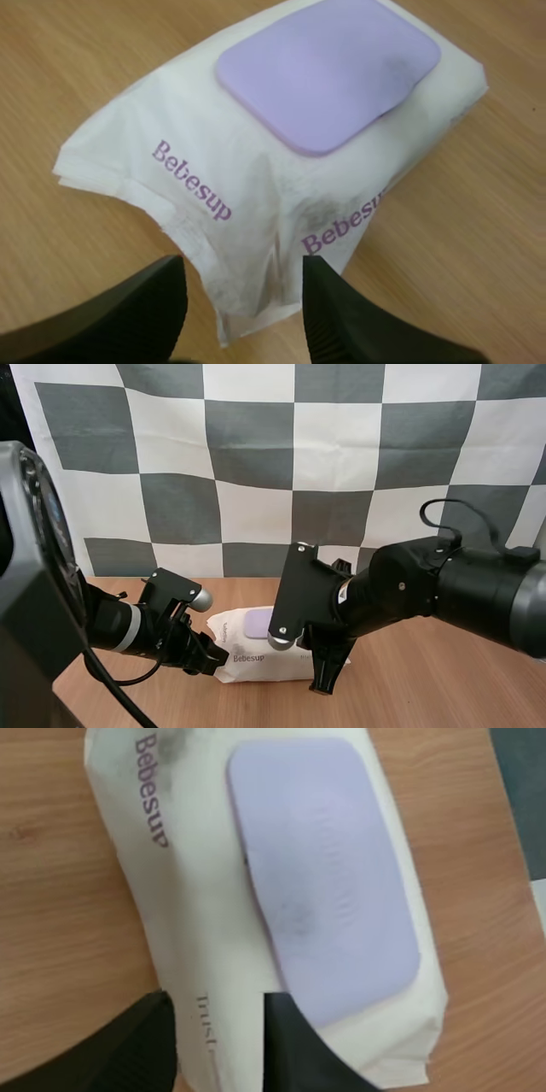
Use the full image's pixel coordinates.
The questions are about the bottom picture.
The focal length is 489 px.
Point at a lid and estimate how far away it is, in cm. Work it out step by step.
Pixel: (323, 879)
Edge pixels: (284, 741), (365, 1008)
Span in the image = √((365 - 284)² + (1008 - 741)²) = 279 px
Actual span ≈ 11.1 cm
Distance from the camera = focal length · actual span / span in the image = 489 · 11.1 / 279 = 19.5 cm
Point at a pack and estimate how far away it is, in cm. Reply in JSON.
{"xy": [178, 861], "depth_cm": 18.0}
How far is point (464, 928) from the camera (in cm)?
32.6
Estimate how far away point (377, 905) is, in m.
0.201
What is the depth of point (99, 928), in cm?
22.4
